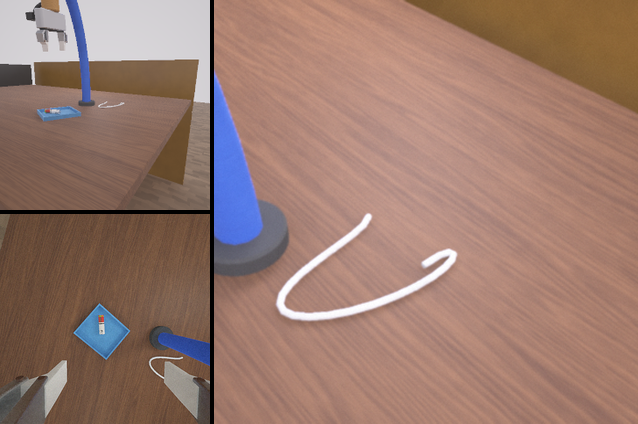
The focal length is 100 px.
[request] What distance is there between the battery near 101,324 and the point at 74,260?
[reply] 0.234 m
[request] does the tray near 109,335 sit further than 0.7 m away from the lens
(Y/N)
[reply] N
[request] Give me the range from the camera to the battery near 101,324.
[reply] 0.331 m
